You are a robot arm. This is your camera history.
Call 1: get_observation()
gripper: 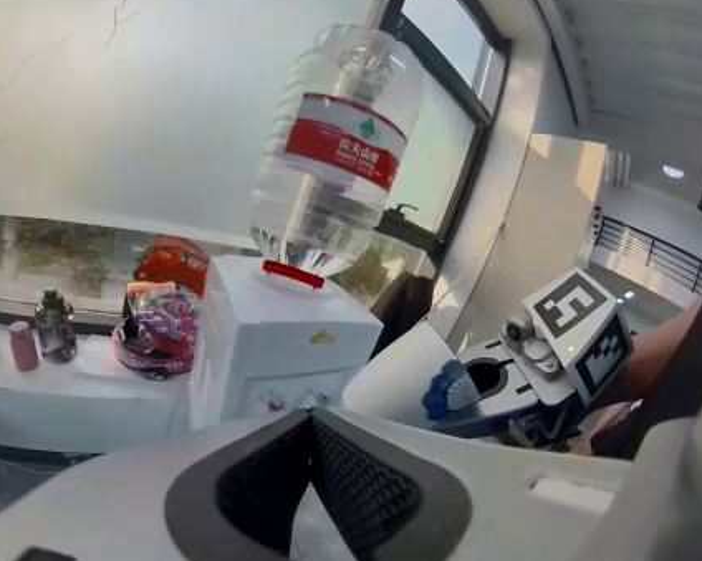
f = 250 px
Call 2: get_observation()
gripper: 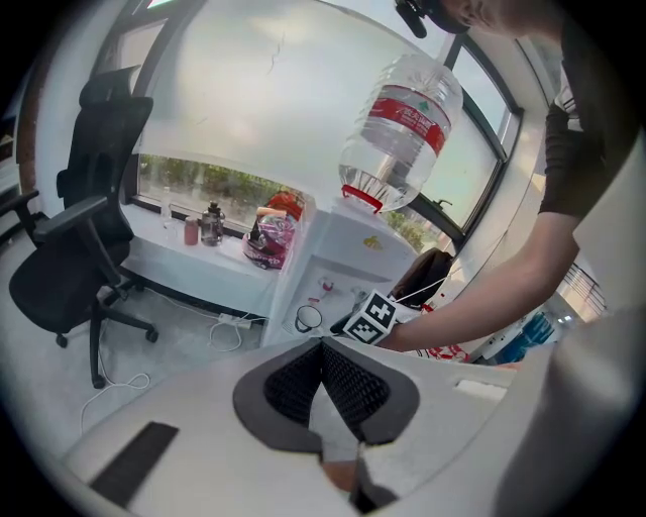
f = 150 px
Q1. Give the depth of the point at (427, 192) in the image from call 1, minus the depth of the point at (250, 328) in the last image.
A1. 19.6in

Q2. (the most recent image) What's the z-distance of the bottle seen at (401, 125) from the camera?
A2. 9.5in

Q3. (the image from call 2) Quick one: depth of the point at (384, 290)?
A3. 17.3in

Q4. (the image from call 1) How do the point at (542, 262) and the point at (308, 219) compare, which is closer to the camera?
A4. the point at (308, 219)

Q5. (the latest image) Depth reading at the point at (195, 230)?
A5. 25.3in

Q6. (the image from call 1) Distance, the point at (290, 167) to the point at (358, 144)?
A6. 4.2in

